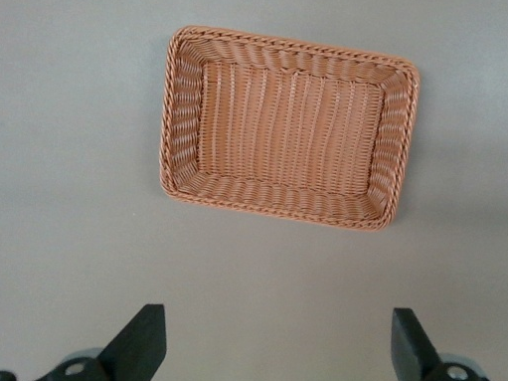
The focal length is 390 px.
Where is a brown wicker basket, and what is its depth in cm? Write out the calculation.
Pixel: (283, 128)
Edges: (164, 108), (408, 148)
Apparent size = sqrt((408 - 164)^2 + (148 - 108)^2) = 247 px
Physical size ≈ 34.4 cm
Depth = focal length * physical size / apparent size = 390 * 34.4 / 247 = 54.3 cm
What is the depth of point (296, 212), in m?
0.562
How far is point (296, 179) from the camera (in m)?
0.610
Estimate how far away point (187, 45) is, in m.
0.531
